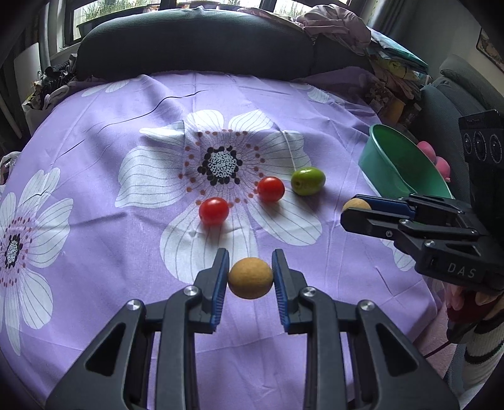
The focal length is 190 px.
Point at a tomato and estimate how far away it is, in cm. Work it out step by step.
Location: (270, 187)
Endpoints: (257, 189), (284, 189)
Size in pixels = 284 − 257 = 27 px
Real size ≈ 2.9 cm
Distance = focal length × real size ÷ size in pixels = 190 × 2.9 ÷ 27 = 20.4 cm
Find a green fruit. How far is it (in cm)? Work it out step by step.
Location: (307, 181)
Endpoints: (306, 167), (310, 194)
Size in pixels = √((310 − 306)² + (194 − 167)²) = 27 px
Real size ≈ 3.1 cm
Distance = focal length × real size ÷ size in pixels = 190 × 3.1 ÷ 27 = 21.8 cm
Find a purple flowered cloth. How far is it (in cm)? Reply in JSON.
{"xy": [102, 197], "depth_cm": 14.7}
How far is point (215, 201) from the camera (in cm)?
16.8
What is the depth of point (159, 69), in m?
0.377
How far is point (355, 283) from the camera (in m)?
0.162
